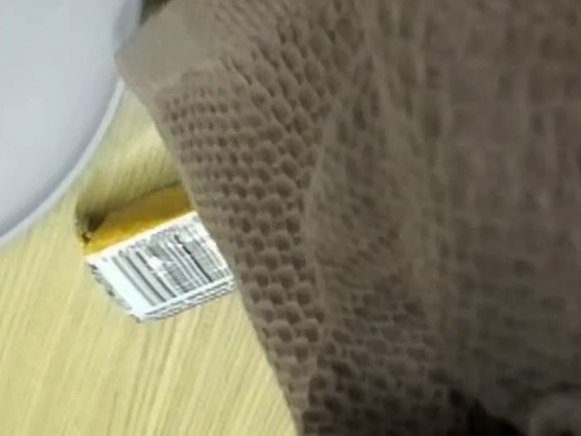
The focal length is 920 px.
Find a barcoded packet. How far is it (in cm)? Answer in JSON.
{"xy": [162, 256], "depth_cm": 30.6}
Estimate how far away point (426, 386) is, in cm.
15.0
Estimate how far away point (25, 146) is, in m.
0.289
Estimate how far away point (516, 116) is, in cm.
13.0
